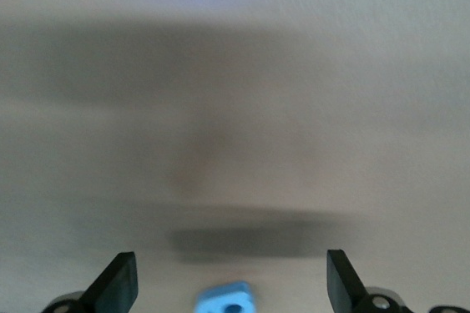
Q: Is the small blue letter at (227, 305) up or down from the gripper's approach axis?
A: Shift down.
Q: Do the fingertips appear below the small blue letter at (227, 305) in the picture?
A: No.
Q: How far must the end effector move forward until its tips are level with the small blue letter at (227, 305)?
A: The small blue letter at (227, 305) is 0.013m ahead.
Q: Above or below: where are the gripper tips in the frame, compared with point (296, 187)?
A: The gripper tips appear below point (296, 187) in the frame.
